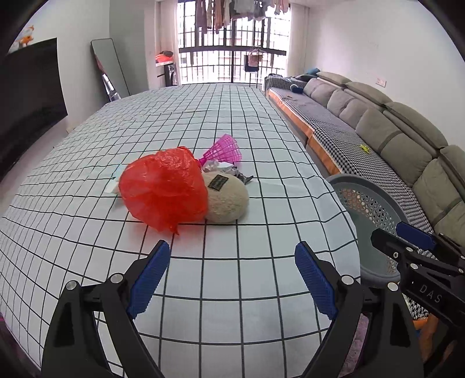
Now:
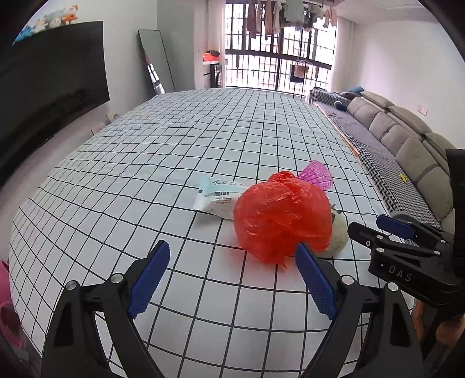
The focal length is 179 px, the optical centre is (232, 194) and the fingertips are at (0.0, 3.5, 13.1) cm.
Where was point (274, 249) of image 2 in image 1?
[163, 218]
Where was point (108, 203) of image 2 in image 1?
[57, 204]
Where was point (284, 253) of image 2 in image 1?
[176, 221]
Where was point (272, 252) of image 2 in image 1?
[162, 220]
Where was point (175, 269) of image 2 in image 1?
[95, 245]
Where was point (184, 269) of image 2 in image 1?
[100, 244]
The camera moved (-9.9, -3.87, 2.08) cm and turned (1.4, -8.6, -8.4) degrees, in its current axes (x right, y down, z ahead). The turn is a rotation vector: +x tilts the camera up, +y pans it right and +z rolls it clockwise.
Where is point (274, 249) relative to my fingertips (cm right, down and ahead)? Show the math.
Match in image 1: (163, 218)
Lens distortion: too large to triangulate
Depth by eye ~ 16.4 cm
Right of the camera ~ 4.0 cm
Down from the camera ~ 5.3 cm
Offset = (right, down, depth) - fingertips = (4.0, 5.3, 16.4) - (0.0, 3.5, 13.1) = (4.0, 1.8, 3.3) cm
Between the fingers? no
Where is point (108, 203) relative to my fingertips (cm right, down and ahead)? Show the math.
Match in image 1: (57, 204)
Lens distortion: too large to triangulate
Depth by eye ~ 25.3 cm
Right of the camera ~ -21.3 cm
Down from the camera ~ 1.6 cm
Offset = (right, down, depth) - fingertips = (-21.3, 1.6, 25.3) - (0.0, 3.5, 13.1) = (-21.3, -1.9, 12.2) cm
Between the fingers? no
